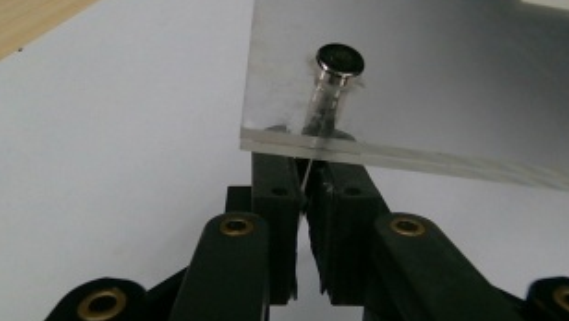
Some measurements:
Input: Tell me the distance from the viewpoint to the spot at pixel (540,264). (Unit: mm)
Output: 131 mm.
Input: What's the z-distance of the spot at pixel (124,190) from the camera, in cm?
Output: 14.9 cm.
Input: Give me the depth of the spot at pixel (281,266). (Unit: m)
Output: 0.081 m.
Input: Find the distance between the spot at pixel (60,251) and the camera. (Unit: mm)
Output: 136 mm.
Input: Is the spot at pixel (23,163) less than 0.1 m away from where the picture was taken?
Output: Nope.
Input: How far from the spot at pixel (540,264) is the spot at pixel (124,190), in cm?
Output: 14.6 cm.
